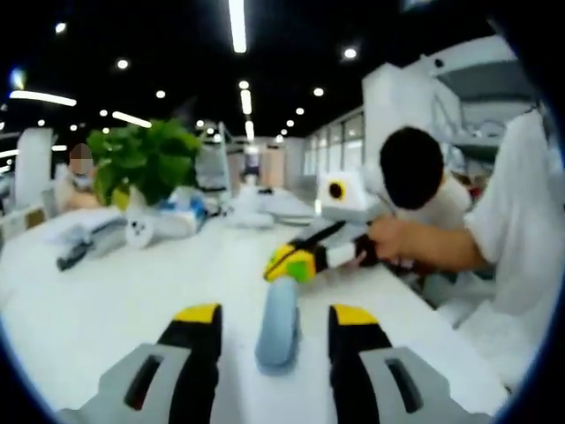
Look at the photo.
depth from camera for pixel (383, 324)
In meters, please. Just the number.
0.15
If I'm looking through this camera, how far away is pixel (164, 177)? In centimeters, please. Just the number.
32
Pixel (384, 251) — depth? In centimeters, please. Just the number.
25
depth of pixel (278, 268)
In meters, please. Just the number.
0.19
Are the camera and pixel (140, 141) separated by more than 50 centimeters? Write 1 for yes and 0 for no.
0
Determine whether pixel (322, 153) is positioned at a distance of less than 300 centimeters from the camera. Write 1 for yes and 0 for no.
0
